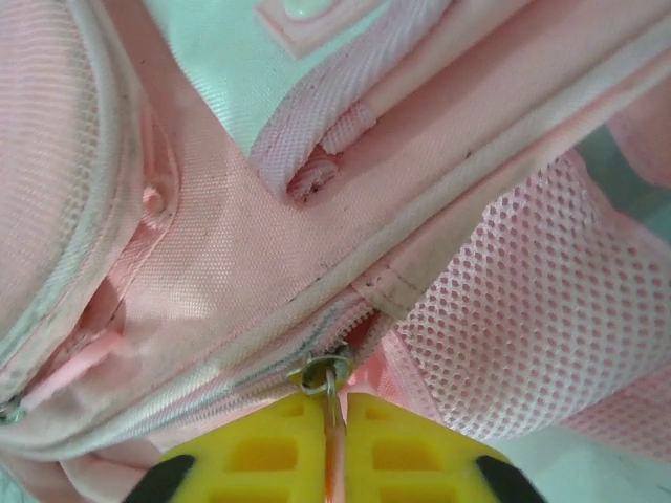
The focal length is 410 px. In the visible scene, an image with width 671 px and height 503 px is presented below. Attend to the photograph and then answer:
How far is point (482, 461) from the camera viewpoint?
0.203ft

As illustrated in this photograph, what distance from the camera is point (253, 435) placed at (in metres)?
0.071

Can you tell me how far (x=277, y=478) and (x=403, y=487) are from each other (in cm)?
1.8

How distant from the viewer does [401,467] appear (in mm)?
71

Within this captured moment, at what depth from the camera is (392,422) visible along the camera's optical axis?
2.94 inches

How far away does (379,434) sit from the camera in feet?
0.233

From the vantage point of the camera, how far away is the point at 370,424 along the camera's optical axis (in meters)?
0.074

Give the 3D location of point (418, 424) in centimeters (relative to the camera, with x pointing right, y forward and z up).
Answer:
(1.5, 7.4, -3.0)

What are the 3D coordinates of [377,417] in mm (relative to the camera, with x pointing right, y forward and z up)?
(8, 78, -31)

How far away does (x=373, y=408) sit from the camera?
8.1cm

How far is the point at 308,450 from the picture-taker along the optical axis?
0.217 ft

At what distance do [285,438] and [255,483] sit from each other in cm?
1.3
